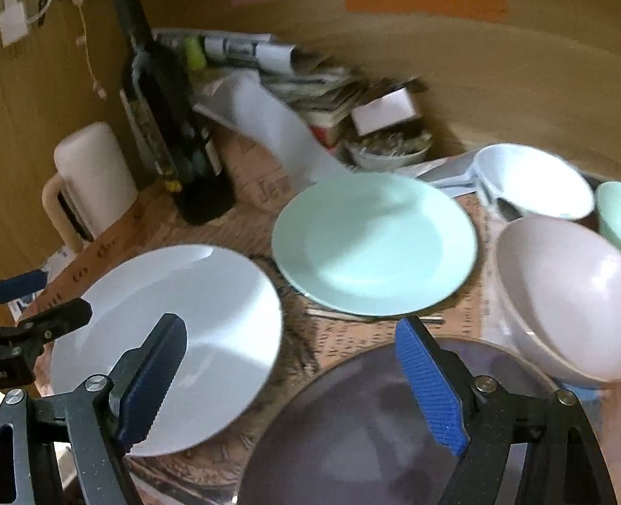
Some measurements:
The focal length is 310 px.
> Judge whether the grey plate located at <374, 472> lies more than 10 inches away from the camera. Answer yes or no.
no
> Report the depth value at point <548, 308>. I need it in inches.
8.0 inches
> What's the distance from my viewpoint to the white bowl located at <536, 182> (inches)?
11.7 inches
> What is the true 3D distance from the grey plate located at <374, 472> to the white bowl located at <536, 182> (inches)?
13.7 inches
